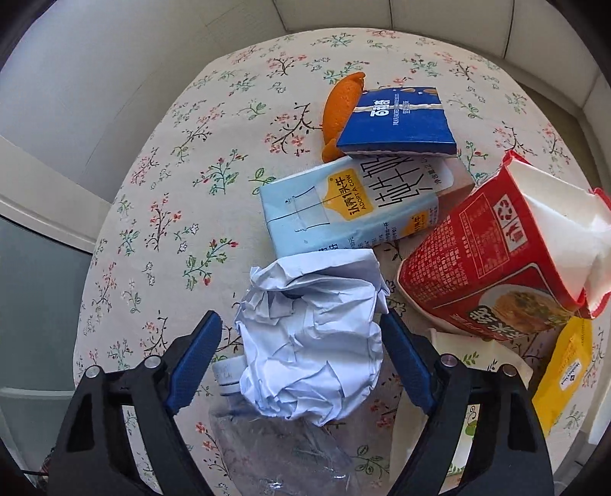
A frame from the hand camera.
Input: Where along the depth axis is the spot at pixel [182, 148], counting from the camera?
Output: 22.1 centimeters.
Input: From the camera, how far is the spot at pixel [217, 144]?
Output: 20.2 centimeters.
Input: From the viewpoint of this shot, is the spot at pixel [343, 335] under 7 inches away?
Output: Yes.
